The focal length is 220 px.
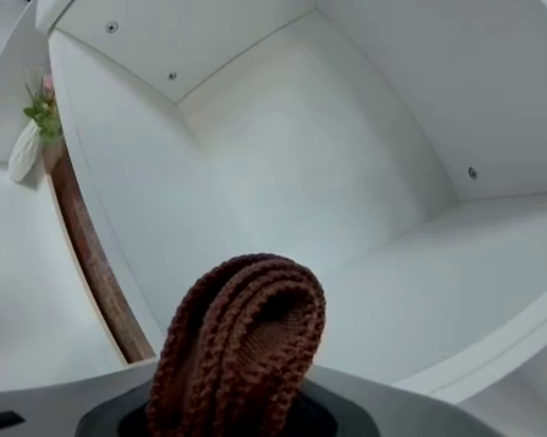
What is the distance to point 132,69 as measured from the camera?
0.760 ft

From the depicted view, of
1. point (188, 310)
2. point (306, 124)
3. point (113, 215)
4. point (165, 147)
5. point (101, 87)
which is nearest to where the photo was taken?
point (188, 310)

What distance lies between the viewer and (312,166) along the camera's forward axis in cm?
32.2

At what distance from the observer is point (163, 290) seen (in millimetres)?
120

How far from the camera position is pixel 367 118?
0.31 m

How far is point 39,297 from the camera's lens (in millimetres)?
317

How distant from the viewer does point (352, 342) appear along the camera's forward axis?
13.9cm

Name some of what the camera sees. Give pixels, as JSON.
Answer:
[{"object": "cloth", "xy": [243, 345]}, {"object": "shelf", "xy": [461, 273]}]

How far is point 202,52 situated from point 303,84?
160 mm

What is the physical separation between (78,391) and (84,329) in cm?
57.3

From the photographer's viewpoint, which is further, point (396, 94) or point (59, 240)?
point (59, 240)

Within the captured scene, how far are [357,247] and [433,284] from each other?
16.0 centimetres

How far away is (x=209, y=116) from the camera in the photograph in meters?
0.34

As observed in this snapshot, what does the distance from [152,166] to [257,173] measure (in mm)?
171

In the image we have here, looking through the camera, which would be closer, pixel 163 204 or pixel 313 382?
pixel 313 382

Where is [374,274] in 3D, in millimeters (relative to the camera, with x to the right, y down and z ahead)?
(115, 60, 236)

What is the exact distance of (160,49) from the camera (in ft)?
0.78

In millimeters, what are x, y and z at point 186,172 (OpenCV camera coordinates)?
(-102, -58, 248)
